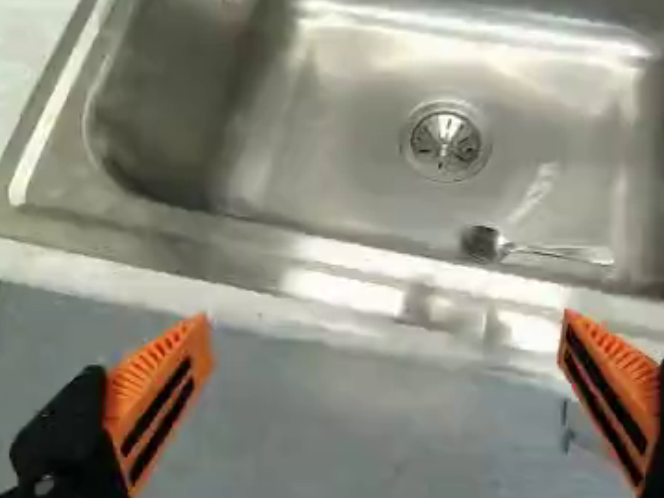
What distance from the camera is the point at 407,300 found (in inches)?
10.90

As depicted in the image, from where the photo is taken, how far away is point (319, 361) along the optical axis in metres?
1.14

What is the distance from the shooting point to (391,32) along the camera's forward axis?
55.7 cm

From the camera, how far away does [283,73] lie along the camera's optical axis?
0.56 meters

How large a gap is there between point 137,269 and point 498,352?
24.1 centimetres

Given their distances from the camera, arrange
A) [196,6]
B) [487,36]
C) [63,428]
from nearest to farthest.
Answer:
[63,428], [196,6], [487,36]

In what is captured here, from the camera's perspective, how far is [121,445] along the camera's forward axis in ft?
0.43

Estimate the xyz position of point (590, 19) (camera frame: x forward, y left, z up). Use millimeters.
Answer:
(495, -319, 283)

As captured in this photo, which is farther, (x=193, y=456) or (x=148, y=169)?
(x=193, y=456)

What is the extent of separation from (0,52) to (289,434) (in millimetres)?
977

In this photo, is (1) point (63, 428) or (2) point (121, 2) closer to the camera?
(1) point (63, 428)

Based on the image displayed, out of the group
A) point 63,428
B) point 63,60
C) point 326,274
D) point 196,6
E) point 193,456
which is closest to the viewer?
point 63,428

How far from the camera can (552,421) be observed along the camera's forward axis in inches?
40.44

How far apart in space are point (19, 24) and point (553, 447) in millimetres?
1204

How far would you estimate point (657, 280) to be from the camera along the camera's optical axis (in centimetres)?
41.9

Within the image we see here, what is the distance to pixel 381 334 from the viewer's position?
27.6 cm

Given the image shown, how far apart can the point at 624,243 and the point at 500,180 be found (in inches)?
5.96

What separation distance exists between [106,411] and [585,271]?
464mm

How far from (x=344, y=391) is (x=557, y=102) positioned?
0.85 metres

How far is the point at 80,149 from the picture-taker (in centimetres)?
34.1

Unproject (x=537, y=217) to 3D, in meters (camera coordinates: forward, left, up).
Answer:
(0.479, -0.234, 0.036)

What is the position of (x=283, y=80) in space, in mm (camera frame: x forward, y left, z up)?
(554, 59, 213)

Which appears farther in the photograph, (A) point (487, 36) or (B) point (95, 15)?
(A) point (487, 36)
